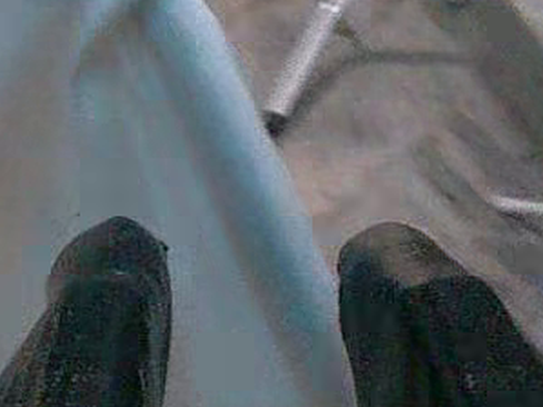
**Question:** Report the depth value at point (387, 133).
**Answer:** Approximately 120.0 cm.

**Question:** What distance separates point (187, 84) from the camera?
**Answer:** Approximately 12.8 cm.

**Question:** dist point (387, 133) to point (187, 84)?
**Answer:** Approximately 109.3 cm.

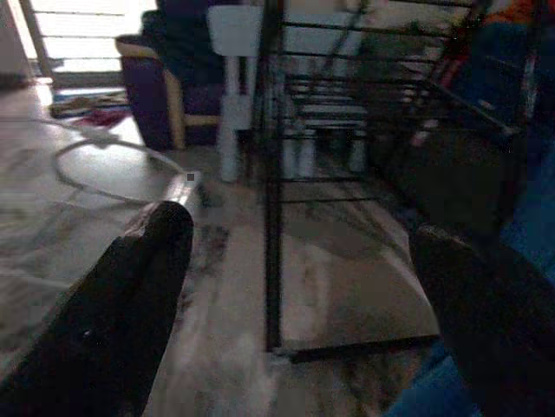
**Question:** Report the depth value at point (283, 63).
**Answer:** Approximately 63.3 cm.

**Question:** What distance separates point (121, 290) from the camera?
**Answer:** Approximately 6.3 cm.

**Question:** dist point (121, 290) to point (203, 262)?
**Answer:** Approximately 102.0 cm.

